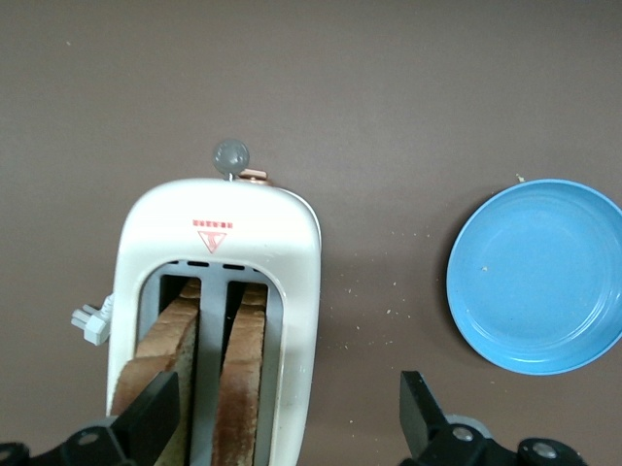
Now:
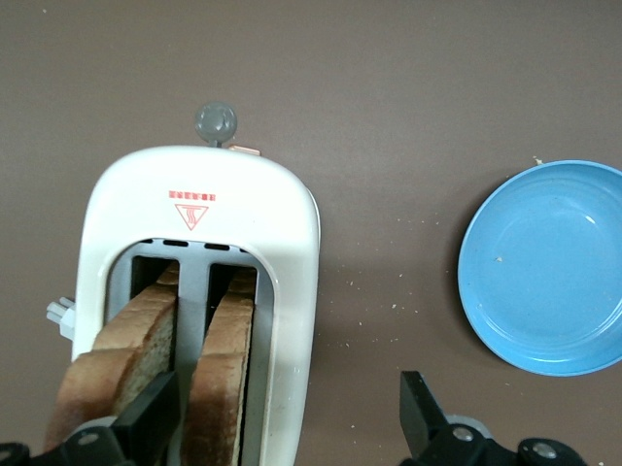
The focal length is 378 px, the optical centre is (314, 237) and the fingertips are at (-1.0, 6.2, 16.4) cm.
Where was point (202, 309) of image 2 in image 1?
[221, 320]
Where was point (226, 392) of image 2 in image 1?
[248, 391]
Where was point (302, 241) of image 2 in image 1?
[307, 260]
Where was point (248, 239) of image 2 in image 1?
[260, 260]
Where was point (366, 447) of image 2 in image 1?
[364, 440]
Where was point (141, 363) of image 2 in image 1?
[174, 368]
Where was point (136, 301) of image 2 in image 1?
[165, 314]
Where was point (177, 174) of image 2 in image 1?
[199, 205]
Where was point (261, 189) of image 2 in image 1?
[272, 217]
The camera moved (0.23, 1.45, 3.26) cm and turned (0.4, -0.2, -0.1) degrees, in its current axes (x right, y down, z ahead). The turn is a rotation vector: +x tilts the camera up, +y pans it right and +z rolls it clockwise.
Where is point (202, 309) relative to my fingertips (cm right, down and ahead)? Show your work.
In image 1: (221, 320)
Lens distortion: small
Corrected for the turn = (221, 320) rotated by (-0.4, 0.2, 0.1) degrees = (222, 323)
Shift in x = 222 - 202 = 20 px
Pixels from centre = 222 - 314 = -92 px
Depth = (focal length * move right - pixels from centre * move ahead) / shift = (378 * 0.23 - (-92) * 3.26) / 20 = (86.94 - (-299.92)) / 20 = 386.86 / 20 = 19.3 cm
Right of the camera = (x - centre x) * depth / focal length = (202 - 314) * 19.3 / 378 = -5.7 cm
Down from the camera = (y - centre y) * depth / focal length = (309 - 237) * 19.3 / 378 = 3.7 cm
Offset = (right, down, depth) - fingertips = (-5.7, 3.7, 19.3) - (-1.0, 6.2, 16.4) = (-4.7, -2.5, 2.9) cm
Between the fingers? no
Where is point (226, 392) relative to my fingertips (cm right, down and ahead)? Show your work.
In image 1: (248, 391)
Lens distortion: small
Corrected for the turn = (248, 391) rotated by (-0.4, 0.2, 0.1) degrees = (249, 394)
Shift in x = 249 - 226 = 23 px
Pixels from centre = 249 - 314 = -65 px
Depth = (focal length * move right - pixels from centre * move ahead) / shift = (378 * 0.23 - (-65) * 3.26) / 23 = (86.94 - (-211.9)) / 23 = 298.84 / 23 = 13.0 cm
Right of the camera = (x - centre x) * depth / focal length = (226 - 314) * 13.0 / 378 = -3.0 cm
Down from the camera = (y - centre y) * depth / focal length = (392 - 237) * 13.0 / 378 = 5.3 cm
Offset = (right, down, depth) - fingertips = (-3.0, 5.3, 13.0) - (-1.0, 6.2, 16.4) = (-2.0, -0.9, -3.4) cm
Between the fingers? maybe
